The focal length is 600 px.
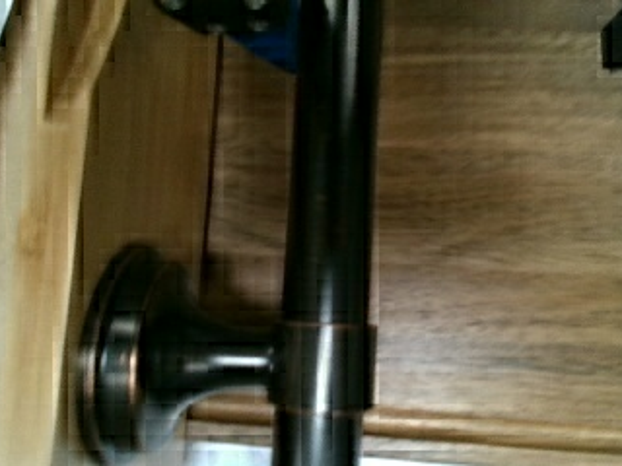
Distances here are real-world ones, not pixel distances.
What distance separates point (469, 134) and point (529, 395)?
3.63 inches

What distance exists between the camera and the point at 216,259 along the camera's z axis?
0.704 ft

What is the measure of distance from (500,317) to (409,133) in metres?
0.072

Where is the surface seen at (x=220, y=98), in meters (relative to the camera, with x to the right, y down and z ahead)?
(-0.033, -0.050, 0.221)

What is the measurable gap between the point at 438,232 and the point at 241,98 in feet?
0.283

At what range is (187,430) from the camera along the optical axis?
0.209 meters

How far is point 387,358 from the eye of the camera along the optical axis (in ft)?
0.677

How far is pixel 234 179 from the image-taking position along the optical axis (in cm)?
21.7

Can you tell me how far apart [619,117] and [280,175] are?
0.121 meters

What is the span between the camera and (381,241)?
21.0cm

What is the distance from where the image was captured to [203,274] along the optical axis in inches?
8.43

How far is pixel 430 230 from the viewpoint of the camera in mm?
209

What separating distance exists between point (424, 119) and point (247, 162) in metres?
0.065

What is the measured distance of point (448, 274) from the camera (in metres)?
0.207

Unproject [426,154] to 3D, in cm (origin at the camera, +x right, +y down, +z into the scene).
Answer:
(4.1, -2.8, 21.1)

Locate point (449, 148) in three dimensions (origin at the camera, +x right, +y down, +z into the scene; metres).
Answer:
(0.049, -0.030, 0.211)

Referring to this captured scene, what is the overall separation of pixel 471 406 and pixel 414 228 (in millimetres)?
64

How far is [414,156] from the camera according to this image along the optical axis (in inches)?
8.33
